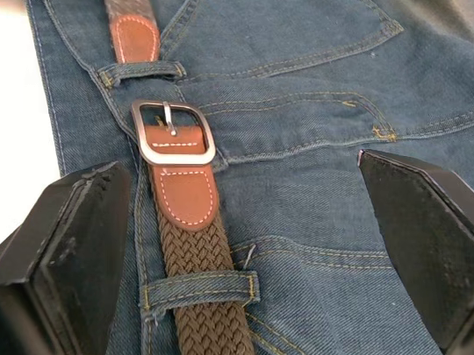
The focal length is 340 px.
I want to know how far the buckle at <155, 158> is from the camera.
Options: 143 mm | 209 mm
143 mm
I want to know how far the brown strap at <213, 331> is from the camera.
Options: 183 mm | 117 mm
117 mm
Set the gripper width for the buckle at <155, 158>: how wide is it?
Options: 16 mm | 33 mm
33 mm
